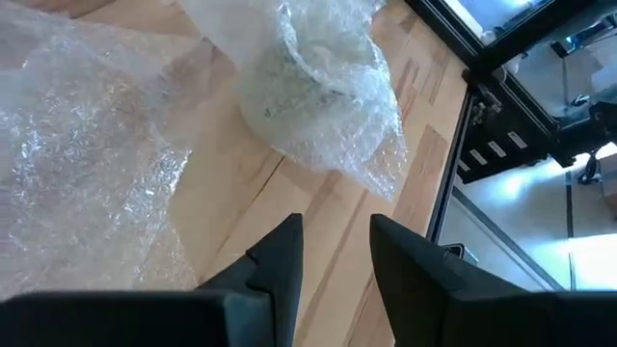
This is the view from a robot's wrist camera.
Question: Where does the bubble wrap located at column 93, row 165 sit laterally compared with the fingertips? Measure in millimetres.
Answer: 163 mm left

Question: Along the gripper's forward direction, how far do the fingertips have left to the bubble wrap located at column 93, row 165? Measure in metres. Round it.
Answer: 0.11 m

